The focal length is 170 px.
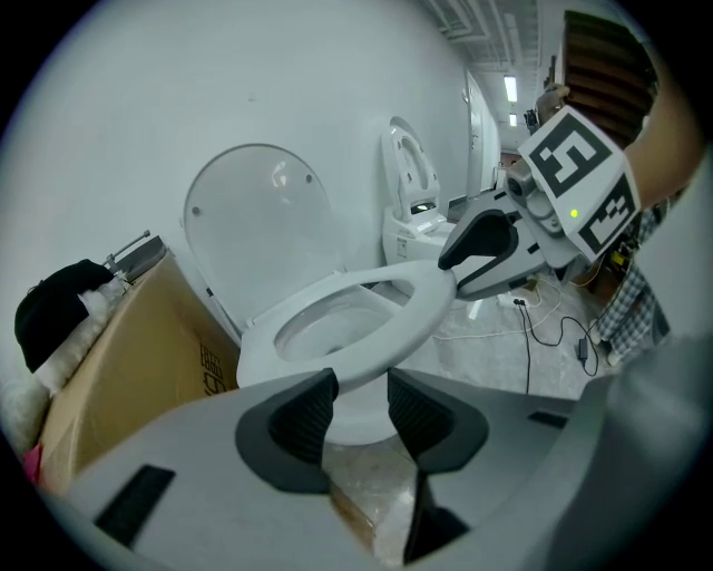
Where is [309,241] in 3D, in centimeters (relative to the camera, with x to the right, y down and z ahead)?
(-12.5, -11.7, 43.0)

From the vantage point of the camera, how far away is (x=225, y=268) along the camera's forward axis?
0.31 m

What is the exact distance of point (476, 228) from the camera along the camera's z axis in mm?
155

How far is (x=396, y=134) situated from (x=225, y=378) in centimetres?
115.5

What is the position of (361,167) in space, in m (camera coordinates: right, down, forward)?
(0.026, -0.589, 0.740)

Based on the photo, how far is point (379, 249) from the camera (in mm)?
1060

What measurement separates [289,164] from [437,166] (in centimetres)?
151.0

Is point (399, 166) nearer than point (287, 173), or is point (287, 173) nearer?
point (287, 173)

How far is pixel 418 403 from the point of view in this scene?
73 mm

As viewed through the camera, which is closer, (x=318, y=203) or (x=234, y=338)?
(x=318, y=203)

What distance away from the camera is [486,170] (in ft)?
9.90

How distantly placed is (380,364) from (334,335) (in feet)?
1.46

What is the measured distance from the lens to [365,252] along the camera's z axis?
3.227 ft

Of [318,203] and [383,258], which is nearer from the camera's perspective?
[318,203]

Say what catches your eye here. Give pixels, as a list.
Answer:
- bowl (254,364)

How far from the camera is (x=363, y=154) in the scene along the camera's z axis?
71.5 cm

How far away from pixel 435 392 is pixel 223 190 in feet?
1.45

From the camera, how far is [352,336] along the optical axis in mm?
534
